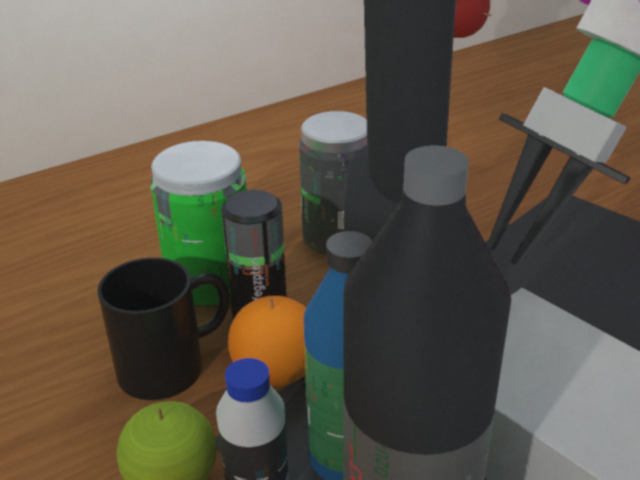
* **spatial distance the bottle at [424, 334] to the mug at [159, 334] (m):** 0.315
* **estimated depth of the can at [253, 247] (m):** 0.679
* **the jar at [195, 207] z-depth (m):** 0.709
* **farther object (the bottle at [424, 334] | the mug at [159, 334]):** mug
